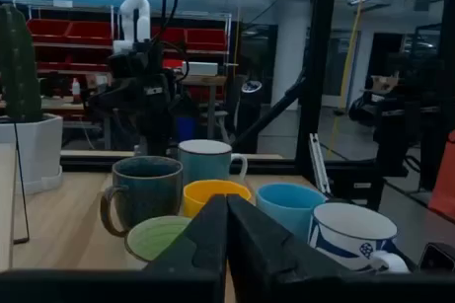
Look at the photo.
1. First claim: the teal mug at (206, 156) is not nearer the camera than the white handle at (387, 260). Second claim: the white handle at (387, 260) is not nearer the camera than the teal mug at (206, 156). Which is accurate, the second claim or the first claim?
The first claim.
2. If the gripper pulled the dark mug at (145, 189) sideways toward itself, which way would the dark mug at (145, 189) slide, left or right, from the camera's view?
Right.
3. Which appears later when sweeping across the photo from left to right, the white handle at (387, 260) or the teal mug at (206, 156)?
The white handle.
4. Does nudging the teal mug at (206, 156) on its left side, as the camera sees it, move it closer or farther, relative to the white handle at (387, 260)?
Closer.
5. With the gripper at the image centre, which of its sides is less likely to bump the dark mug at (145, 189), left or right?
Right.
